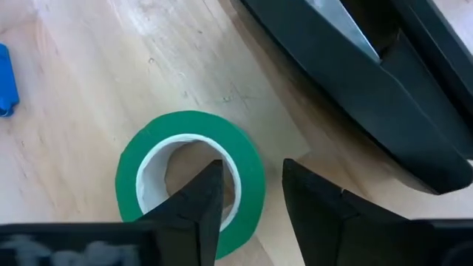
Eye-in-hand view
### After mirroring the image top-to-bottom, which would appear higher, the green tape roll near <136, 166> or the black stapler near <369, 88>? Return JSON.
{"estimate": "the green tape roll"}

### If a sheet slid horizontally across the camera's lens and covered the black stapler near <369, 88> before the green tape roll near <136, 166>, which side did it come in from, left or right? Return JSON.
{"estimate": "right"}

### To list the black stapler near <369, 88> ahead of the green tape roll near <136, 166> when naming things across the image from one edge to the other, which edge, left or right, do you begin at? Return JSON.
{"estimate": "right"}

